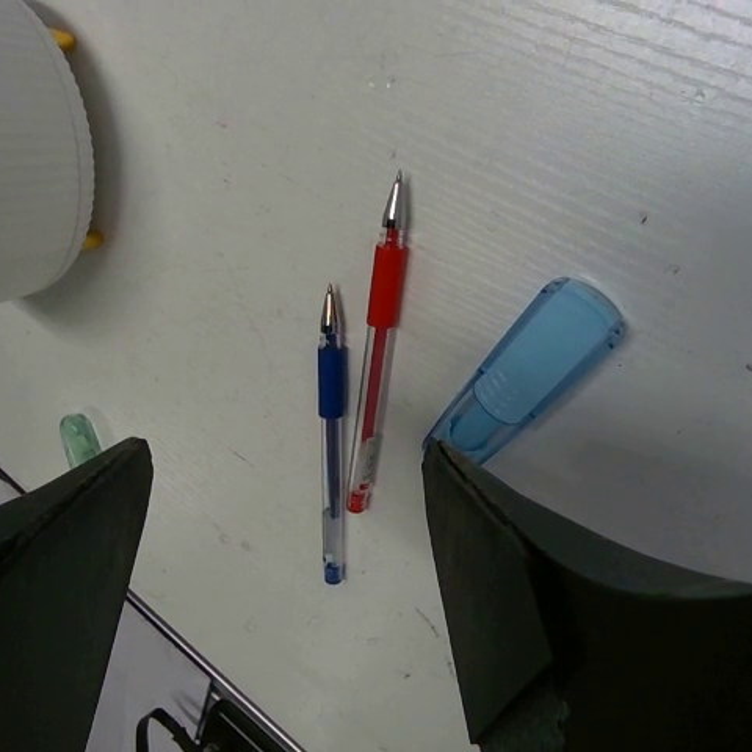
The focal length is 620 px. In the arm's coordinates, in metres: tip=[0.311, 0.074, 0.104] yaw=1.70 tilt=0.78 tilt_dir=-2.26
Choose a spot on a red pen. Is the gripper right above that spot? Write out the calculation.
Red pen: pixel (390, 251)
Spot straight below the gripper: (441, 358)
Offset right in the image ≈ -0.018 m
Offset up in the image ≈ 0.038 m
Image right, in the arm's axes = (cos(yaw), sin(yaw)) = (cos(1.70), sin(1.70)) = (-0.129, 0.992)
Image up, in the arm's axes = (-sin(yaw), cos(yaw)) = (-0.992, -0.129)
Move = offset right * image right + offset up * image up = -0.018 * (-0.129, 0.992) + 0.038 * (-0.992, -0.129) = (-0.035, -0.023) m
Target = tip + move = (0.311, 0.074) + (-0.035, -0.023) = (0.276, 0.051) m
Length of the move = sqrt((-0.035)^2 + (-0.023)^2) = 0.042 m
Lined up (within 0.02 m)? 0.042 >= 0.02, so no
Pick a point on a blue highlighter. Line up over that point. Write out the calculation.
Blue highlighter: pixel (571, 325)
Spot straight below the gripper: (441, 358)
Offset right in the image ≈ 0.045 m
Offset up in the image ≈ 0.022 m
Image right, in the arm's axes = (cos(yaw), sin(yaw)) = (cos(1.70), sin(1.70)) = (-0.129, 0.992)
Image up, in the arm's axes = (-sin(yaw), cos(yaw)) = (-0.992, -0.129)
Move = offset right * image right + offset up * image up = 0.045 * (-0.129, 0.992) + 0.022 * (-0.992, -0.129) = (-0.028, 0.042) m
Target = tip + move = (0.311, 0.074) + (-0.028, 0.042) = (0.283, 0.116) m
Length of the move = sqrt((-0.028)^2 + 0.042^2) = 0.050 m
Lined up to begin with (within 0.02 m)? 0.050 >= 0.02, so no
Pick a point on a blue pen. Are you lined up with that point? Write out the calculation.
Blue pen: pixel (331, 337)
Spot straight below the gripper: (441, 358)
Offset right in the image ≈ -0.044 m
Offset up in the image ≈ 0.003 m
Image right, in the arm's axes = (cos(yaw), sin(yaw)) = (cos(1.70), sin(1.70)) = (-0.129, 0.992)
Image up, in the arm's axes = (-sin(yaw), cos(yaw)) = (-0.992, -0.129)
Move = offset right * image right + offset up * image up = -0.044 * (-0.129, 0.992) + 0.003 * (-0.992, -0.129) = (0.003, -0.044) m
Target = tip + move = (0.311, 0.074) + (0.003, -0.044) = (0.314, 0.030) m
Length of the move = sqrt(0.003^2 + (-0.044)^2) = 0.044 m
Lined up (within 0.02 m)? 0.044 >= 0.02, so no
